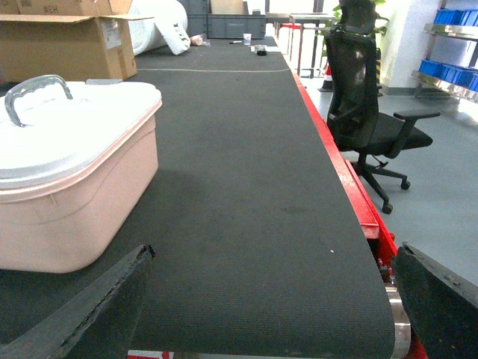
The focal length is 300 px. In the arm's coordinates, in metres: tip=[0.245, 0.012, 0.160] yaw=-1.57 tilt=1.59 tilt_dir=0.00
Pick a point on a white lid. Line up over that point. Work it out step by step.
White lid: at (67, 132)
Going straight down, the gripper lands: below the image
Gap right in the image ≈ -0.211 m
Gap up in the image ≈ 0.241 m
Image right, in the arm's axes = (cos(yaw), sin(yaw)) = (cos(-1.57), sin(-1.57)) = (0.001, -1.000)
Image up, in the arm's axes = (-sin(yaw), cos(yaw)) = (1.000, 0.001)
Move = gap right * image right + gap up * image up = -0.211 * (0.001, -1.000) + 0.241 * (1.000, 0.001) = (0.241, 0.211) m
Goal = tip + move = (0.245, 0.012) + (0.241, 0.211) = (0.486, 0.223) m
Length of the move = sqrt(0.241^2 + 0.211^2) = 0.320 m
Lined up already (within 0.02 m)? 0.320 >= 0.02, so no
